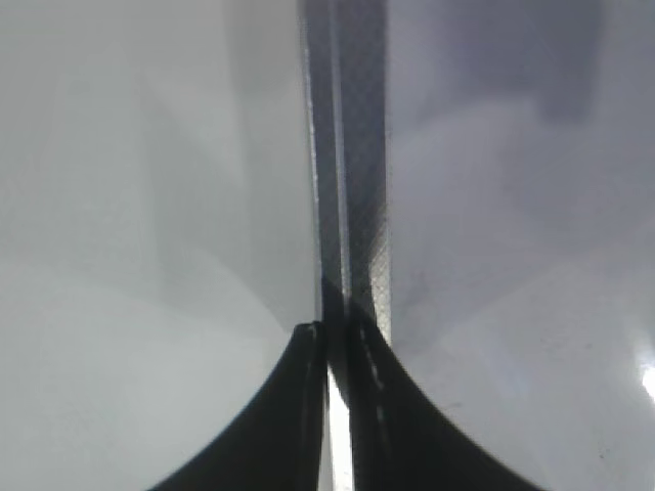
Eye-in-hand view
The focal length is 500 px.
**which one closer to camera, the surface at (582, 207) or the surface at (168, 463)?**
surface at (582, 207)

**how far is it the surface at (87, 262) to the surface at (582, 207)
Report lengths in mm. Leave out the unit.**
115

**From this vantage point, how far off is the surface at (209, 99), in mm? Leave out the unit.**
108

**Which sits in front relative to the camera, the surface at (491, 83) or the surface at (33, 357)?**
surface at (491, 83)

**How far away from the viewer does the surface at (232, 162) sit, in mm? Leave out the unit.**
112

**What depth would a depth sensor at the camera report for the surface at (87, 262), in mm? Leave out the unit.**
120

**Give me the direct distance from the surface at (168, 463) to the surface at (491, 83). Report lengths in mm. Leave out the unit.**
127

